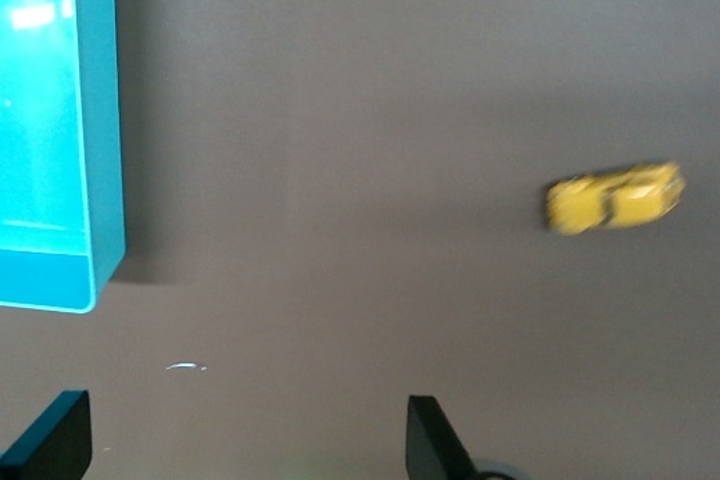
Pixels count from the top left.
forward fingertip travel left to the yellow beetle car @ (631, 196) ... 12.1 inches
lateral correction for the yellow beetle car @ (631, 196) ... Right
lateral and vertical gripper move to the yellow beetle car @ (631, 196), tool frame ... 12.3 inches right, 2.3 inches up
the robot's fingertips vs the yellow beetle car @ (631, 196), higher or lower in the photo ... Lower
